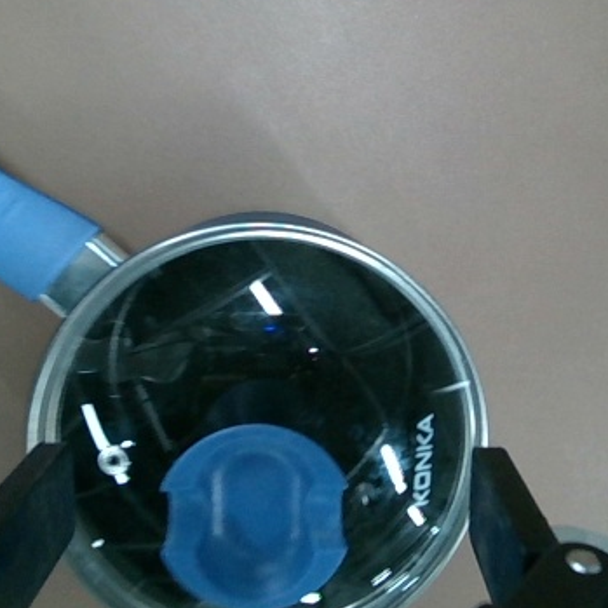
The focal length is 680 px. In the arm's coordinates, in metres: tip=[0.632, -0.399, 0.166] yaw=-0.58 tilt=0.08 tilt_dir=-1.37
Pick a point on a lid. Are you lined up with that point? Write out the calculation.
Lid: pixel (283, 328)
Going straight down, the gripper lands at: (276, 312)
Error right in the picture ≈ 0.004 m
Error up in the picture ≈ -0.007 m
Picture right, in the arm's axes = (cos(yaw), sin(yaw)) = (cos(-0.58), sin(-0.58)) = (0.836, -0.548)
Picture up, in the arm's axes = (-sin(yaw), cos(yaw)) = (0.548, 0.836)
Move = error right × picture right + error up × picture up = 0.004 × (0.836, -0.548) + (-0.007) × (0.548, 0.836) = (0.000, -0.008) m
Goal = tip + move = (0.632, -0.399) + (0.000, -0.008) = (0.632, -0.407) m
Distance to move = √(0.000² + (-0.008)²) = 0.008 m
Lined up (within 0.02 m)? 0.008 < 0.02, so yes
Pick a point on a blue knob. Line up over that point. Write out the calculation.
Blue knob: pixel (255, 540)
Going straight down, the gripper lands at: (276, 312)
Error right in the picture ≈ -0.008 m
Error up in the picture ≈ -0.048 m
Picture right, in the arm's axes = (cos(yaw), sin(yaw)) = (cos(-0.58), sin(-0.58)) = (0.836, -0.548)
Picture up, in the arm's axes = (-sin(yaw), cos(yaw)) = (0.548, 0.836)
Move = error right × picture right + error up × picture up = -0.008 × (0.836, -0.548) + (-0.048) × (0.548, 0.836) = (-0.033, -0.036) m
Goal = tip + move = (0.632, -0.399) + (-0.033, -0.036) = (0.599, -0.435) m
Distance to move = √((-0.033)² + (-0.036)²) = 0.049 m
Lined up to begin with (within 0.02 m)? 0.049 ≥ 0.02, so no
